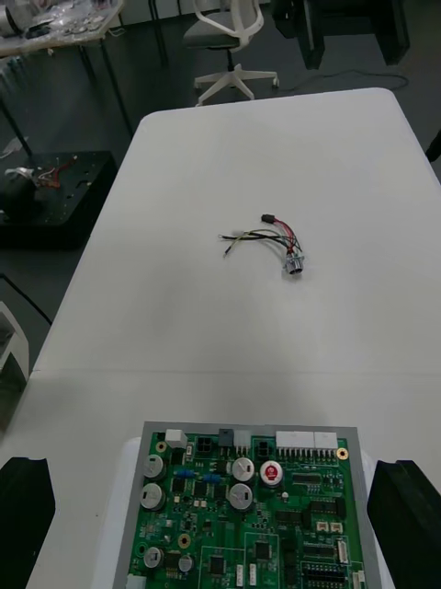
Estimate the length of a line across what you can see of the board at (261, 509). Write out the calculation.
Actual size ~ 17.2 cm
Edges: (139, 509), (355, 509)
Size in pixels = 355 - 139 = 216 px
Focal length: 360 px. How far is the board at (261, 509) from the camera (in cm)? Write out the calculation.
Distance = focal length * actual size / size in pixels = 360 * 17.2 / 216 = 28.7 cm
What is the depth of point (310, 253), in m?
0.660
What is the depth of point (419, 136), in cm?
214.0
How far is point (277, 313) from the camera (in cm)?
58.9
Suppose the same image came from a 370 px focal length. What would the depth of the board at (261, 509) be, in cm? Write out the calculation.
Distance = focal length * actual size / size in pixels = 370 * 17.2 / 216 = 29.5 cm
